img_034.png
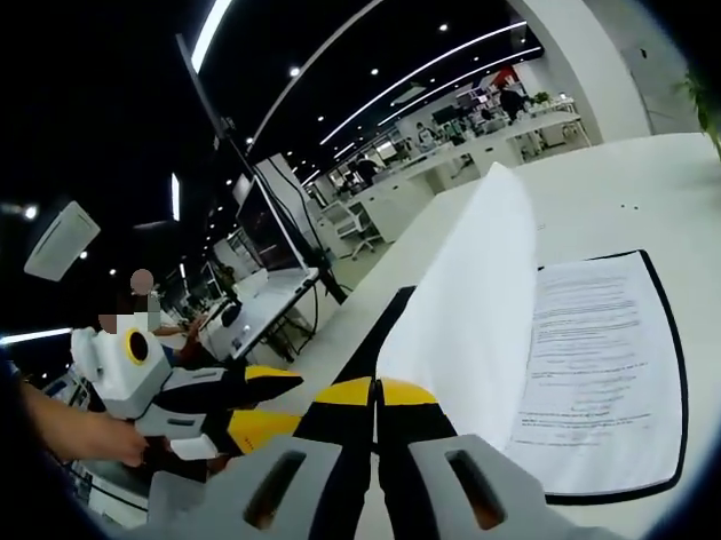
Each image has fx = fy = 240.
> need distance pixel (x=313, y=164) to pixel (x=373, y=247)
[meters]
The distance is about 3.12 m.
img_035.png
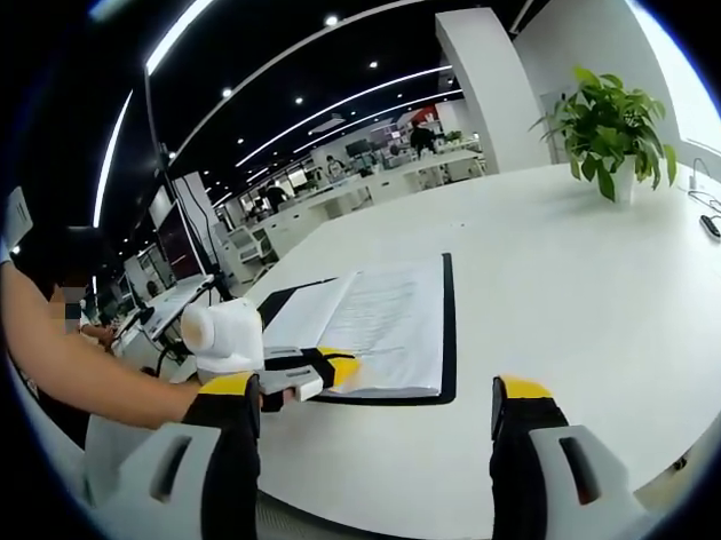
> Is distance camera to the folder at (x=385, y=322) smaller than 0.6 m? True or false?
true
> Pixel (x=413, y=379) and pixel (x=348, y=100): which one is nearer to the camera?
Pixel (x=413, y=379), it seems.
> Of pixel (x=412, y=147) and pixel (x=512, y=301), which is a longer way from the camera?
Pixel (x=412, y=147) is more distant.
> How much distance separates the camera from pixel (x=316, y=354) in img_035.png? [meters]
Around 0.27 m.
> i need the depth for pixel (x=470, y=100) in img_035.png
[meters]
About 2.12 m.
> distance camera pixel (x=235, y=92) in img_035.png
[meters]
Around 2.13 m.
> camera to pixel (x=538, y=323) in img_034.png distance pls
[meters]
0.22 m.
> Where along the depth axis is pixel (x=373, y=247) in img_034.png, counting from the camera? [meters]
Close to 3.39 m.
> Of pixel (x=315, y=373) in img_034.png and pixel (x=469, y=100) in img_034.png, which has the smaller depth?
It looks like pixel (x=315, y=373) in img_034.png is nearer.
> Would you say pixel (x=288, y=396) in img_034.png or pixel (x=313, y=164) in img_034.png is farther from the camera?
Pixel (x=313, y=164) in img_034.png is the more distant one.
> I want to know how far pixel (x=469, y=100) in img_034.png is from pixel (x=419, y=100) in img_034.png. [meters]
Somewhere around 1.84 m.
